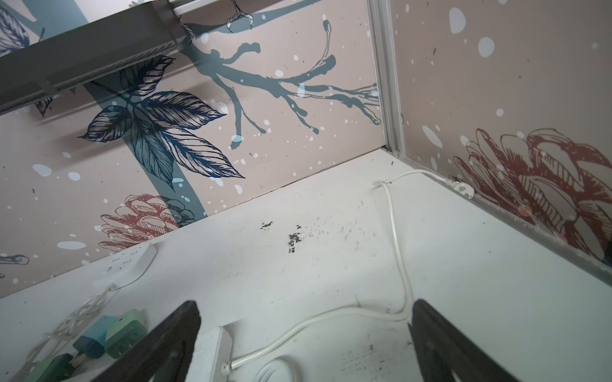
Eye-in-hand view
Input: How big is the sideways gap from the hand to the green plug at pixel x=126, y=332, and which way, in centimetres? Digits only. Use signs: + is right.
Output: -25.1
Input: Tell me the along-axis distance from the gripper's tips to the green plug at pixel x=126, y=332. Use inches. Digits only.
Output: 4.9
